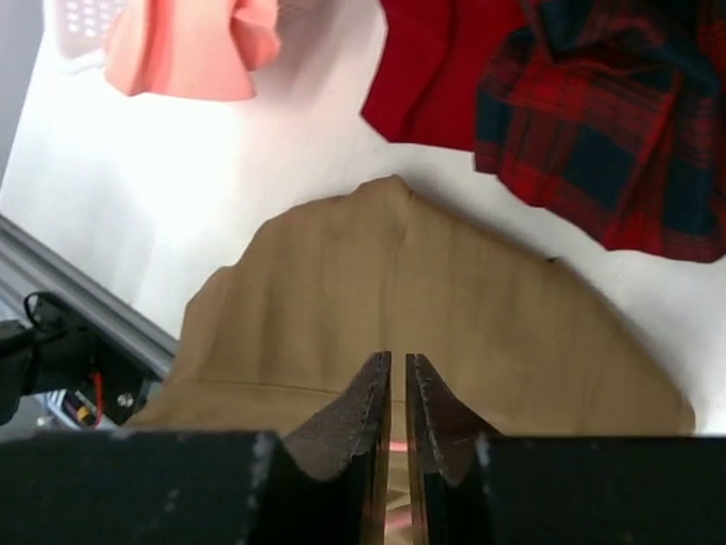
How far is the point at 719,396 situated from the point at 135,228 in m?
0.544

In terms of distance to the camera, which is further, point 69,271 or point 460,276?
point 69,271

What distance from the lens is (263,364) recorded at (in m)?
0.400

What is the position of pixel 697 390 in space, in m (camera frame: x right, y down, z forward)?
(0.204, 0.072, 0.334)

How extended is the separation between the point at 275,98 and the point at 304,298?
20.3cm

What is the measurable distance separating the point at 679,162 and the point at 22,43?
75.8 cm

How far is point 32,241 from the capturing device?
711 mm

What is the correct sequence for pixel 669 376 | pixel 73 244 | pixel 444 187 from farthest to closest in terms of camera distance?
pixel 73 244
pixel 444 187
pixel 669 376

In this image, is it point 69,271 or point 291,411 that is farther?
point 69,271

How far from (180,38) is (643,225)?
0.335m

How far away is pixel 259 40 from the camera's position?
0.401 m

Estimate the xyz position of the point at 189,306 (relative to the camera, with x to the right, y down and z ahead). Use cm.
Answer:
(-13.6, 2.6, 45.8)

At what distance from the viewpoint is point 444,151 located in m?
0.423

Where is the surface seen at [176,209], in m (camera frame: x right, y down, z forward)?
(-0.184, -0.062, 0.574)

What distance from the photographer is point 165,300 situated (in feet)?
1.910

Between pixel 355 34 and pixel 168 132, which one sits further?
pixel 168 132

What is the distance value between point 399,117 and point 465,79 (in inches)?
2.16

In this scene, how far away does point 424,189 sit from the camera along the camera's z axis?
0.432m

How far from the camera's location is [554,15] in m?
0.230

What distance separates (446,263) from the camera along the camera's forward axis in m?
0.370

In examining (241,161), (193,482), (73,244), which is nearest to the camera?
(193,482)

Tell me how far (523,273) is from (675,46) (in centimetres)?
15.6

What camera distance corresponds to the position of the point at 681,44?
24.9 centimetres
